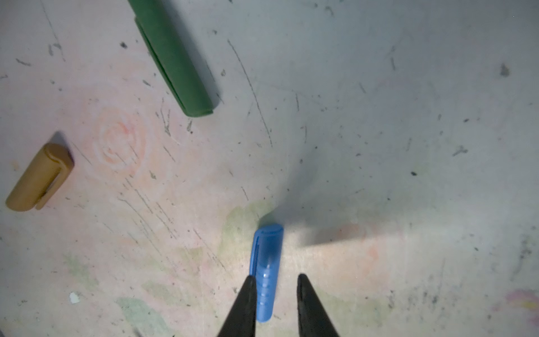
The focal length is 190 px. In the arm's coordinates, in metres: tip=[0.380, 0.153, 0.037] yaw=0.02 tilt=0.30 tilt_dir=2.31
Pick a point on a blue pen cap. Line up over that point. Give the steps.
Blue pen cap: pixel (267, 251)
Where the gripper would land: (277, 263)
Gap right in the picture ≈ -0.005 m
Gap up in the picture ≈ 0.007 m
Picture right, in the arm's axes = (cos(yaw), sin(yaw)) = (cos(0.02), sin(0.02)) = (1.000, 0.020)
Picture up, in the arm's axes = (-sin(yaw), cos(yaw)) = (-0.020, 1.000)
Move = gap right · picture right + gap up · picture up = -0.005 · (1.000, 0.020) + 0.007 · (-0.020, 1.000) = (-0.005, 0.007) m
Goal = tip + move = (0.380, 0.153) + (-0.005, 0.007) = (0.375, 0.160) m
Length of the move = √((-0.005)² + 0.007²) = 0.009 m
Lined up already (within 0.02 m)? 0.009 < 0.02, so yes
